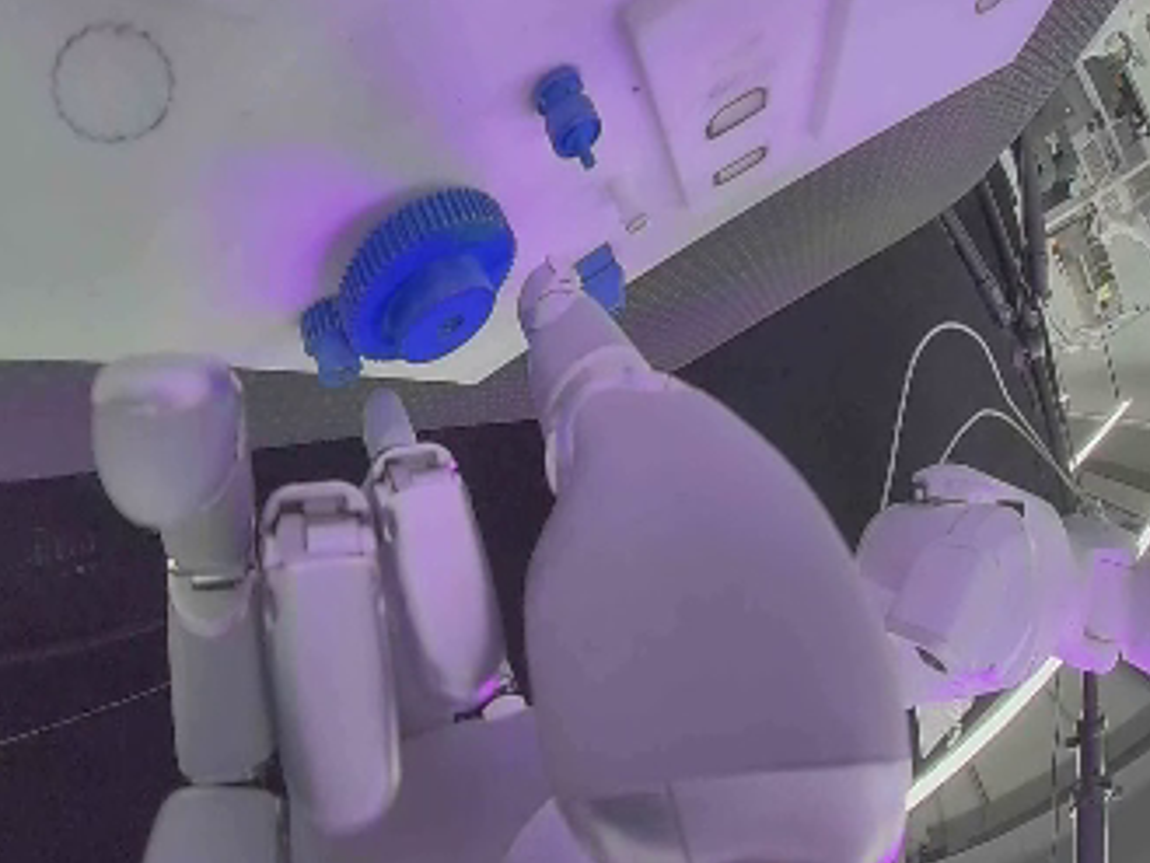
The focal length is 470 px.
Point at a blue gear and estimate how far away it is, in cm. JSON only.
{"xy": [435, 274], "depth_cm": 13.6}
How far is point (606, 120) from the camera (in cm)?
13.2
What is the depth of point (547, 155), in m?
0.14
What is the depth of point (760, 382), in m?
0.64
